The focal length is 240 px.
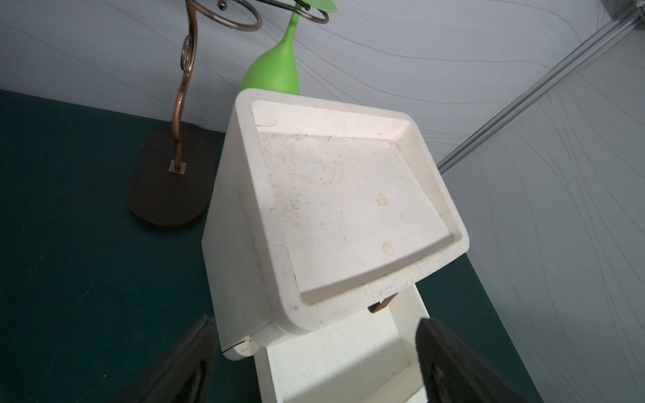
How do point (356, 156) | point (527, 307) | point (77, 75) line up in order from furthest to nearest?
point (527, 307) > point (77, 75) > point (356, 156)

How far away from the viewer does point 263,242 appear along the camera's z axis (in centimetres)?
17.3

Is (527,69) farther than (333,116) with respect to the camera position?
Yes

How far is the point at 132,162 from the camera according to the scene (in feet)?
1.333

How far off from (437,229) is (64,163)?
0.552 metres

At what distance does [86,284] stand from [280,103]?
33.5 cm

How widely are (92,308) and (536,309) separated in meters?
0.930

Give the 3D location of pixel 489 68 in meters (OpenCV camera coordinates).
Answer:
(0.394, -0.295, 0.565)

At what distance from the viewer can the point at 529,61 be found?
1.887 ft

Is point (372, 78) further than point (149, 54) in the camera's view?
Yes

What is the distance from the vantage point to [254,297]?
0.663 feet

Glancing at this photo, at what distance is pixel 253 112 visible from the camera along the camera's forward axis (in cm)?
21.8

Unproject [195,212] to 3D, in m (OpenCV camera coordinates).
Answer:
(-0.213, 0.017, 0.393)

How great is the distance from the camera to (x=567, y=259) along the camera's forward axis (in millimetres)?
597

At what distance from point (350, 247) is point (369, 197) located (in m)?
0.071

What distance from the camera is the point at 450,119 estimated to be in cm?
68.9

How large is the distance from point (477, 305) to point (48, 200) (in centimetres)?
89.0

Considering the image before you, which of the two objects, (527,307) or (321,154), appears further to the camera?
(527,307)

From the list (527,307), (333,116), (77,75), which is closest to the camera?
(333,116)

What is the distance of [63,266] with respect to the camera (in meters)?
0.299

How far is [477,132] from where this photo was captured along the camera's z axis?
761 mm

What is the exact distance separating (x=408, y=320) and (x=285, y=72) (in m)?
0.366

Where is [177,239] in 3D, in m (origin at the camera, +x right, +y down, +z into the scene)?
(-0.233, 0.058, 0.377)
